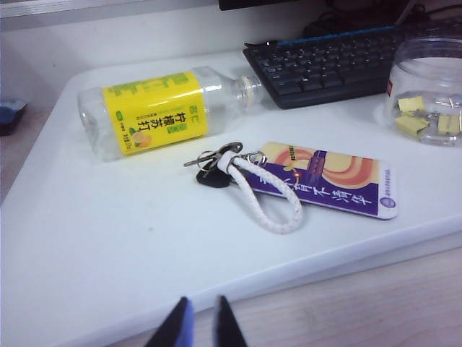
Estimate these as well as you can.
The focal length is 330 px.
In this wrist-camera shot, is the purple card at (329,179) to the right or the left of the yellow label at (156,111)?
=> Right.
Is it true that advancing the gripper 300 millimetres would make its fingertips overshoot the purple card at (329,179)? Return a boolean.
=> True
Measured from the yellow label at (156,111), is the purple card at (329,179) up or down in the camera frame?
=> Down.
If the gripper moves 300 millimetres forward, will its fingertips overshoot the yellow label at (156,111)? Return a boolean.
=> True
